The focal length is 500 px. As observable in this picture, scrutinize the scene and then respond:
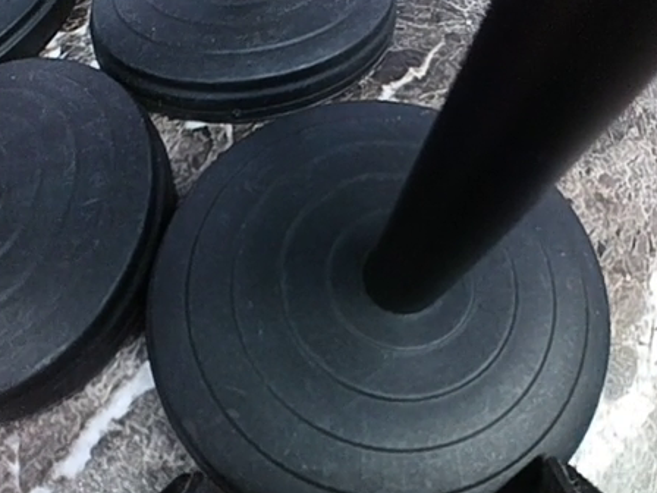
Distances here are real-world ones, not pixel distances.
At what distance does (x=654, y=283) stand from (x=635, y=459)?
5.3 centimetres

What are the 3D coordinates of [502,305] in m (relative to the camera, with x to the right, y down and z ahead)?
(0.035, 0.012, 0.097)

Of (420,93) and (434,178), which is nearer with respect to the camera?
(434,178)

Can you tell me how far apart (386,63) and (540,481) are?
0.130m

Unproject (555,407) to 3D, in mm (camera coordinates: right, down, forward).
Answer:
(46, 34, 93)

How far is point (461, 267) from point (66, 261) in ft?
0.277

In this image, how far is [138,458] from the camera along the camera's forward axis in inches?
4.07

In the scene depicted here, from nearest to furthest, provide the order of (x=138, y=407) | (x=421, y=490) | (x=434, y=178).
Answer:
1. (x=434, y=178)
2. (x=421, y=490)
3. (x=138, y=407)

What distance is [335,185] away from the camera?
0.106 metres

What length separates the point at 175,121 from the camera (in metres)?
0.143

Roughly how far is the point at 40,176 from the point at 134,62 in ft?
0.151

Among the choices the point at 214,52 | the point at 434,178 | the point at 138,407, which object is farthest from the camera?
the point at 214,52

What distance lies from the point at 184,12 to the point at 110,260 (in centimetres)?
8.0

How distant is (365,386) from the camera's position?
0.297ft

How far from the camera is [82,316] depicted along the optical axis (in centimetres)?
10.1

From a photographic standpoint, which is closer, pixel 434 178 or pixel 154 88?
pixel 434 178

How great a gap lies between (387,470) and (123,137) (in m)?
0.099

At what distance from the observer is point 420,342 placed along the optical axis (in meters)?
0.093

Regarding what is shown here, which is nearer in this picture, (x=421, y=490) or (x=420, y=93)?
(x=421, y=490)

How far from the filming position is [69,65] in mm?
130

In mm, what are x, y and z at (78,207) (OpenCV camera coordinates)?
(-59, -9, 108)

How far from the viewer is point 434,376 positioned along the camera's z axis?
92 mm

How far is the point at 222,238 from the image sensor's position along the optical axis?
10.3cm
